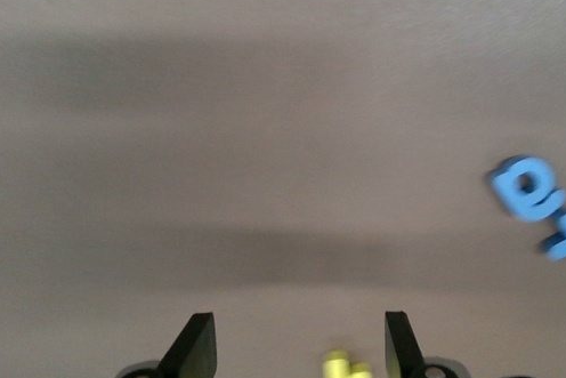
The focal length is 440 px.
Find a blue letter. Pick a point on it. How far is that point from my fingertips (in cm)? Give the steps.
Where the fingertips would meet: at (299, 329), depth ≈ 16.4 cm
Blue letter: at (533, 200), depth ≈ 21.4 cm
Ahead = object depth - fingertip depth = 21.4 - 16.4 = 5.0 cm
Right of the fingertips ≈ 11.0 cm
Down from the fingertips ≈ -4.4 cm
Distance = √(ahead² + right² + down²) = √(5.0² + 11.0² + (-4.4)²) = 12.9 cm
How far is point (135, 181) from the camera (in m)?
0.210
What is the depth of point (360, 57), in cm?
19.8
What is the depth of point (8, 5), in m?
0.186
